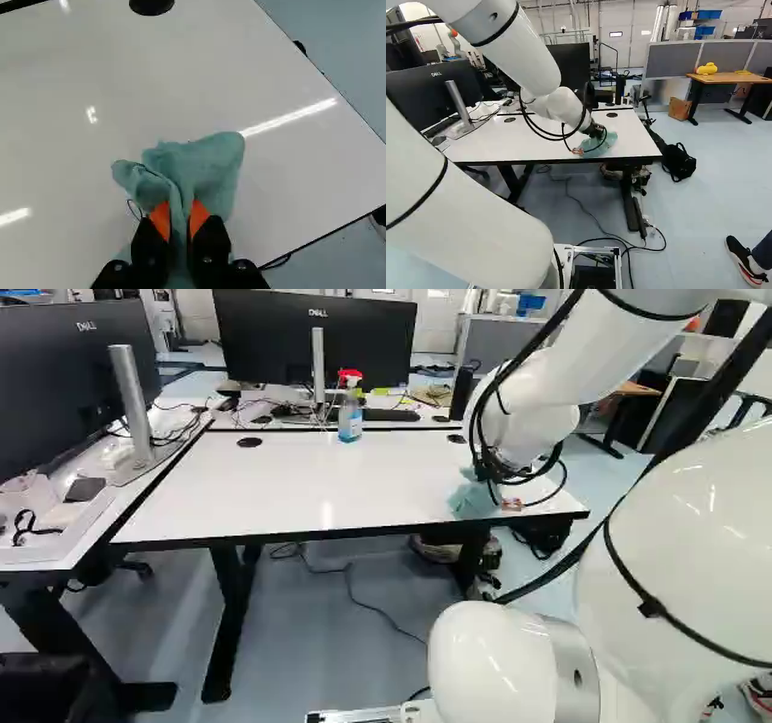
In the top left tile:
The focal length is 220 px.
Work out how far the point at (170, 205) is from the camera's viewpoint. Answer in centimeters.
Approximately 14.4 cm.
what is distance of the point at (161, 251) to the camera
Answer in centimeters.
Roughly 11.9 cm.
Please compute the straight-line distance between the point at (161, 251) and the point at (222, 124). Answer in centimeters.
I'd say 23.7 cm.
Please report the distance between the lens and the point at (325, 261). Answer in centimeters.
93.9 cm.
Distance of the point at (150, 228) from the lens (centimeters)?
12.7 cm.
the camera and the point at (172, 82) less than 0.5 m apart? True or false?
True.
